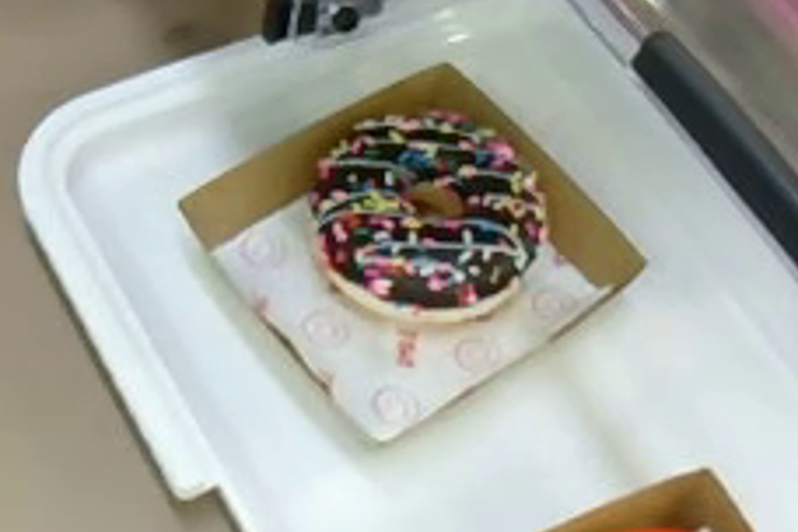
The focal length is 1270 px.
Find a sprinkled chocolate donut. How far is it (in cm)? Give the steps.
Pixel: (428, 208)
Edges: (313, 217), (544, 217)
Apparent size = 544 − 313 = 231 px
Real size ≈ 9.1 cm
Depth = focal length × real size / apparent size = 1270 × 9.1 / 231 = 50.0 cm
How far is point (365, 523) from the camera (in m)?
0.46
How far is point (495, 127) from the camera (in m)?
0.52
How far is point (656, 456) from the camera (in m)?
0.49
